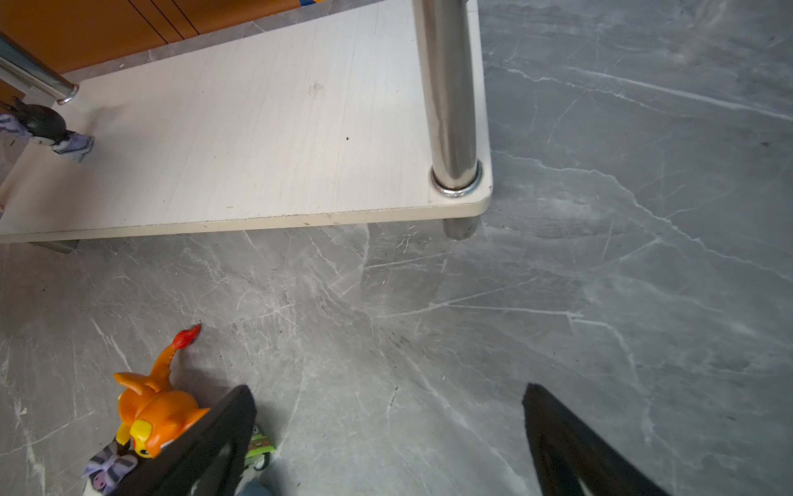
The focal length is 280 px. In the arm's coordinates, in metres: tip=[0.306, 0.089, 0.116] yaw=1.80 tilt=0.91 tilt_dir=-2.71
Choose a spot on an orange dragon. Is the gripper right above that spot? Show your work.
Orange dragon: pixel (154, 408)
Going straight down, the gripper lands at: (428, 388)
Offset right in the image ≈ -0.187 m
Offset up in the image ≈ -0.014 m
Image right, in the arm's axes = (cos(yaw), sin(yaw)) = (cos(1.80), sin(1.80)) = (-0.227, 0.974)
Image up, in the arm's axes = (-sin(yaw), cos(yaw)) = (-0.974, -0.227)
Move = offset right * image right + offset up * image up = -0.187 * (-0.227, 0.974) + (-0.014) * (-0.974, -0.227) = (0.056, -0.179) m
Goal = tip + move = (0.306, 0.089) + (0.056, -0.179) = (0.362, -0.090) m
Length of the move = sqrt(0.056^2 + (-0.179)^2) = 0.188 m
Lined up (within 0.02 m)? 0.188 >= 0.02, so no
